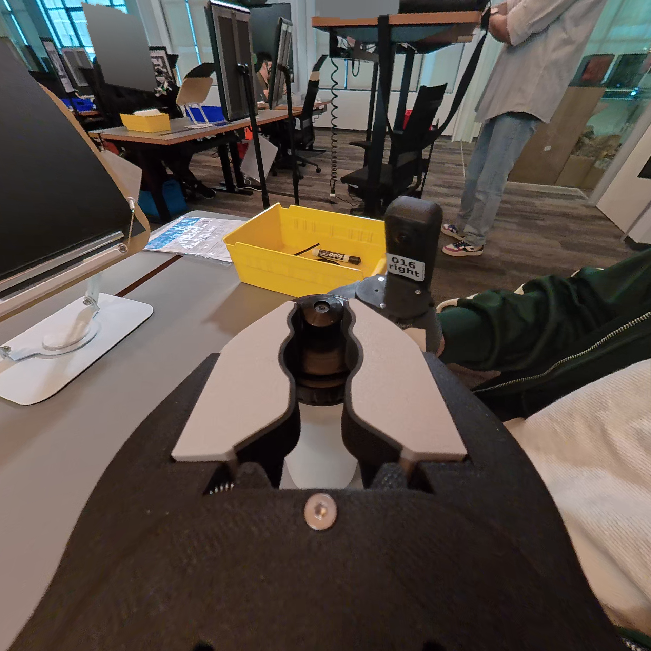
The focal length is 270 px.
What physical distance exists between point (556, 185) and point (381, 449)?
4.959m

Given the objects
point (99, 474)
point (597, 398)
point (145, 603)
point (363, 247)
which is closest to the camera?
point (145, 603)

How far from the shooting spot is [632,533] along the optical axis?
7.23 inches

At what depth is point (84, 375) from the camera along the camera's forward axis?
404 millimetres

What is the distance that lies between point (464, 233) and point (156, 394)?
2490 millimetres

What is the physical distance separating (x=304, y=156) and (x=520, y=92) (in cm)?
380.4

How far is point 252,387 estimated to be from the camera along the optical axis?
0.081 m

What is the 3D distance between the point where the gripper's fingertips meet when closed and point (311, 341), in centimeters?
2.5

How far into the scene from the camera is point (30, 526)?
0.271 m

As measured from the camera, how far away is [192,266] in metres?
0.634

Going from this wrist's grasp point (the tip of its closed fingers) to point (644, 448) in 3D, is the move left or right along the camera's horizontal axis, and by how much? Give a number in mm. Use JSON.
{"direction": "right", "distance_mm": 250}

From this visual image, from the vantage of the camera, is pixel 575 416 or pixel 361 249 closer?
pixel 575 416

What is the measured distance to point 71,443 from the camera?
33.1 centimetres

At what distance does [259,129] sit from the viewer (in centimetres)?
308.0

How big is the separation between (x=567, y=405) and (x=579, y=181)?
4.695 m

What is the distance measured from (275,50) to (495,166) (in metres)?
1.403

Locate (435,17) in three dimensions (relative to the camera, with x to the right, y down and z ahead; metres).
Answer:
(0.475, -1.327, 1.176)

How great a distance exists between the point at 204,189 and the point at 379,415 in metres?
3.567

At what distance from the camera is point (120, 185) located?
41.2 centimetres

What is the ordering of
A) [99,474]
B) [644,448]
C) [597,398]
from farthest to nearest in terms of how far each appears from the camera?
[99,474] > [597,398] > [644,448]

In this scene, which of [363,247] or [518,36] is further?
[518,36]

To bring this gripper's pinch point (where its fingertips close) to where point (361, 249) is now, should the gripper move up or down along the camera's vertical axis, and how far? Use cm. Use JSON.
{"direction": "up", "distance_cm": 16.6}

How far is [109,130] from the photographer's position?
2188 mm

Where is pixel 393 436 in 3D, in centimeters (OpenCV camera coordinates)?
(1.7, 2.7, 6.7)

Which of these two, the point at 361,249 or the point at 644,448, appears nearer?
the point at 644,448

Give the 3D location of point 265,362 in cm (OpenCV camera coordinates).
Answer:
(-2.0, 1.2, 9.0)

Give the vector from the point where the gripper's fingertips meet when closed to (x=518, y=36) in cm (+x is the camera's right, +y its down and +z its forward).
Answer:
(91.7, -136.3, 115.1)
